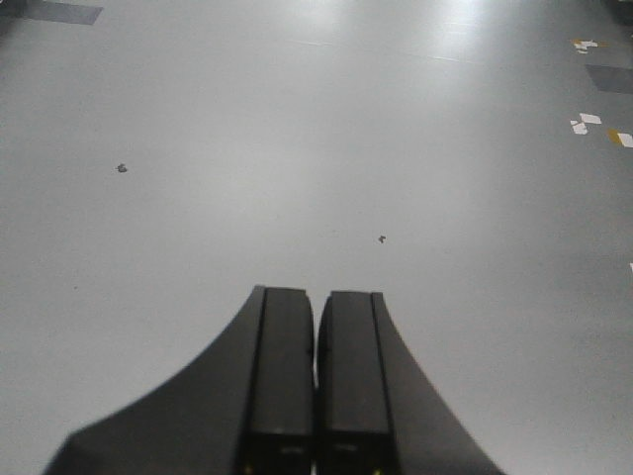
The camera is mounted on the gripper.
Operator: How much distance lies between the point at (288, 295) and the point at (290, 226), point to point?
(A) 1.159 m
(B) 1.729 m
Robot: (A) 1.159 m
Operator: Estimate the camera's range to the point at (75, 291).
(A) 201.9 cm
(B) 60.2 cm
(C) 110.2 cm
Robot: (C) 110.2 cm
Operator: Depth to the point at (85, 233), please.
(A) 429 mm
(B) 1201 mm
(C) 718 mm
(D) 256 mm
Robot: (B) 1201 mm
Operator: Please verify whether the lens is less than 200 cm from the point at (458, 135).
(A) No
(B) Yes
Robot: (B) Yes
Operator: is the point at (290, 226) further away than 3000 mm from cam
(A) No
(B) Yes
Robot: (A) No
